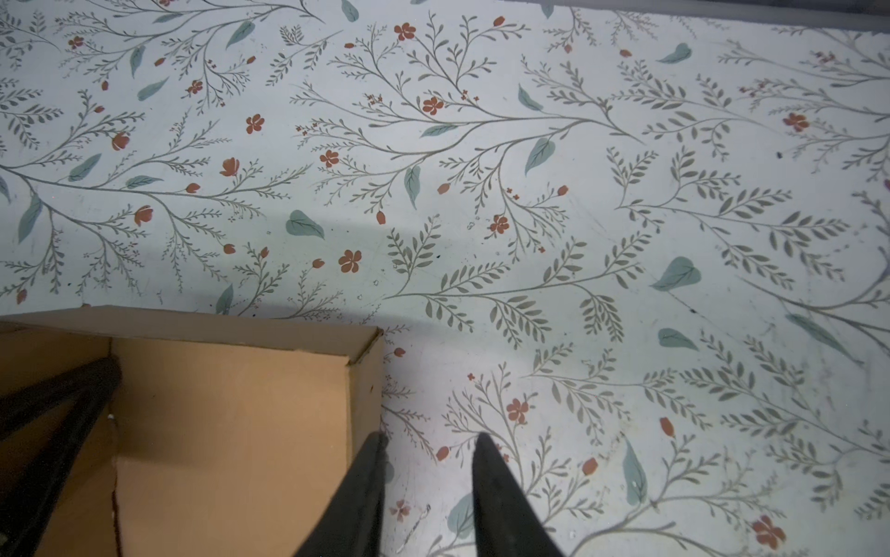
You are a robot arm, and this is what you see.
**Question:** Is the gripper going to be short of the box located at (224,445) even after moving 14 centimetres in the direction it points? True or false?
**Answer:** false

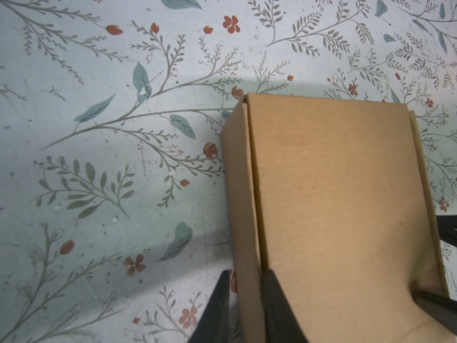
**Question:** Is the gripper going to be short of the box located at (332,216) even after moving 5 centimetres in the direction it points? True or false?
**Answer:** false

